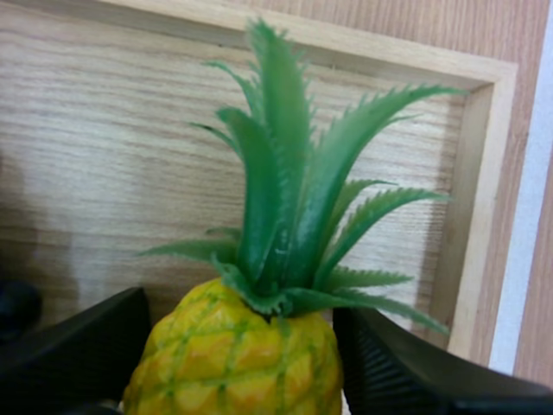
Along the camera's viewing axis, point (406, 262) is 13.1 cm out.
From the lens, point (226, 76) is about 11.9 cm away.
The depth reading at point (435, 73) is 11.4 cm.
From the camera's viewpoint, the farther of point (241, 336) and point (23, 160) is point (23, 160).
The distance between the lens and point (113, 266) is 12.0 cm.
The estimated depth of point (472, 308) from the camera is 11.8 cm.
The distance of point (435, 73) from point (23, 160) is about 14.5 cm.
